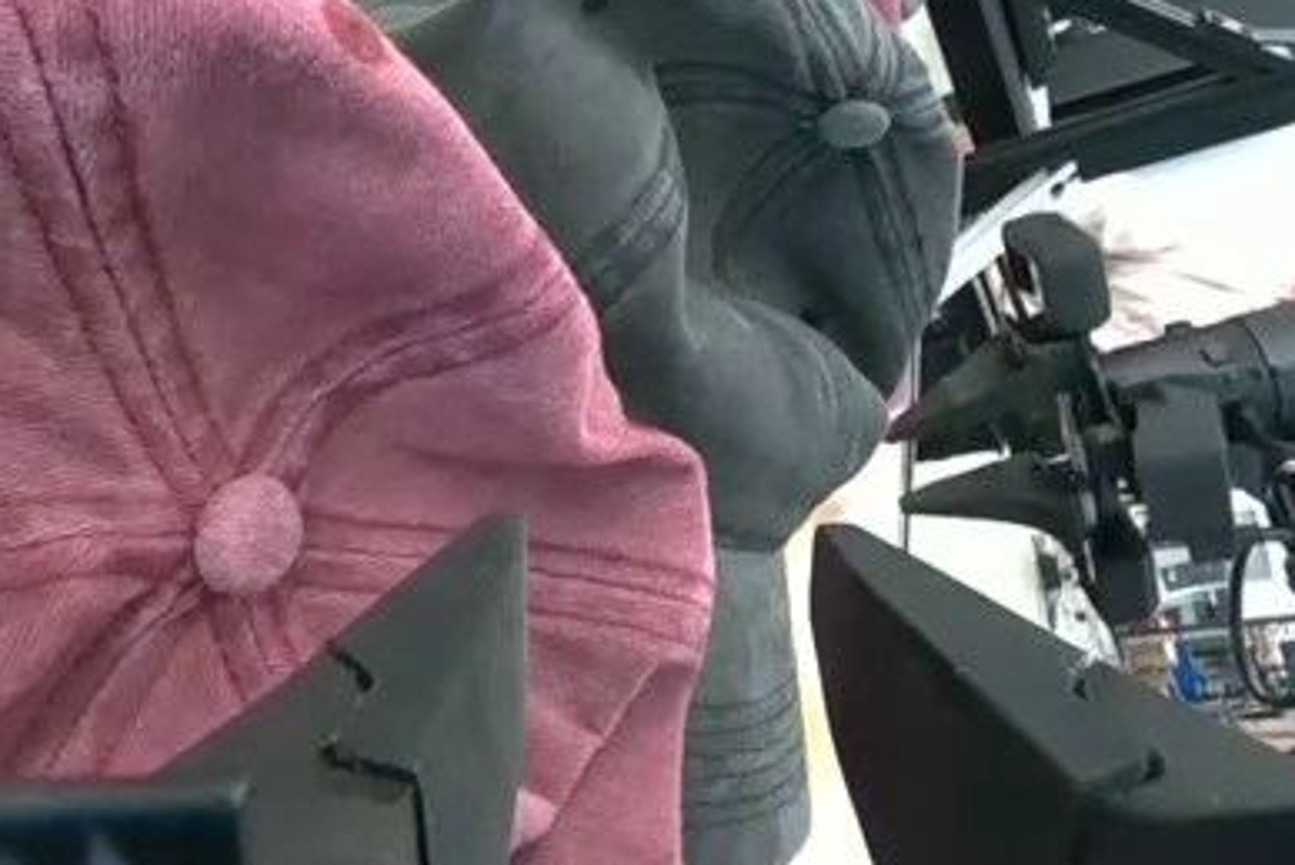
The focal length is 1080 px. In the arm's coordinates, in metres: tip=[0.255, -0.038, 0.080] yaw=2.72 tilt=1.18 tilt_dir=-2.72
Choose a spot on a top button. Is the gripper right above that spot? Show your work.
Top button: pixel (248, 536)
Going straight down, the gripper lands at: (245, 629)
Error right in the picture ≈ -0.006 m
Error up in the picture ≈ 0.011 m
Picture right, in the arm's axes = (cos(yaw), sin(yaw)) = (cos(2.72), sin(2.72)) = (-0.912, 0.409)
Picture up, in the arm's axes = (-sin(yaw), cos(yaw)) = (-0.409, -0.912)
Move = error right × picture right + error up × picture up = -0.006 × (-0.912, 0.409) + 0.011 × (-0.409, -0.912) = (0.001, -0.012) m
Target = tip + move = (0.255, -0.038) + (0.001, -0.012) = (0.256, -0.050) m
Distance to move = √(0.001² + (-0.012)²) = 0.012 m
Lined up (within 0.02 m)? 0.012 < 0.02, so yes
